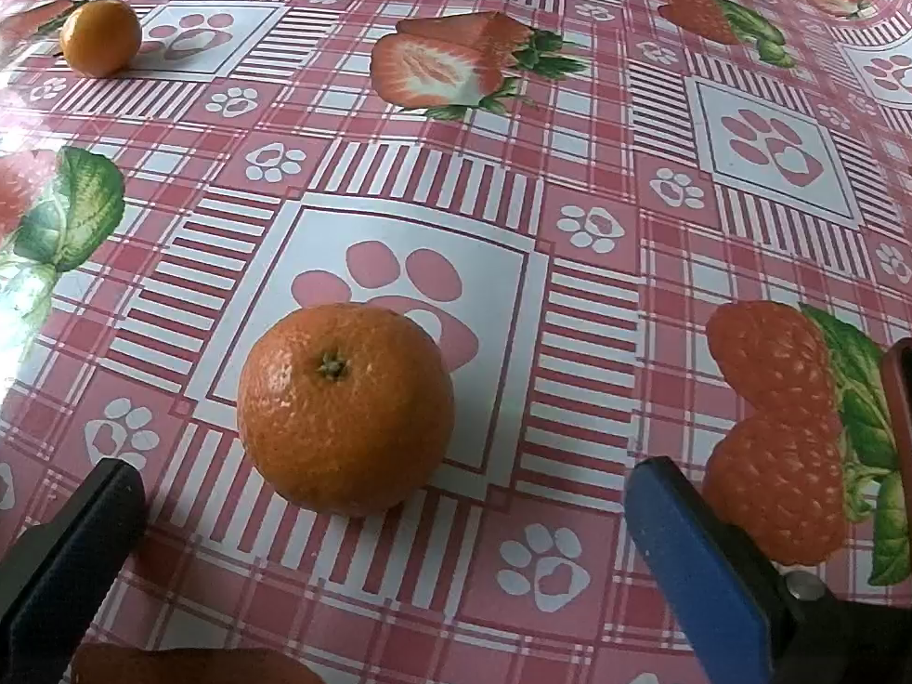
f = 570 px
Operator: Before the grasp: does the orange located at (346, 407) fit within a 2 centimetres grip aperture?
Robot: no
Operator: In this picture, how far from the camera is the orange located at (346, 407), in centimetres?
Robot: approximately 9.1 centimetres
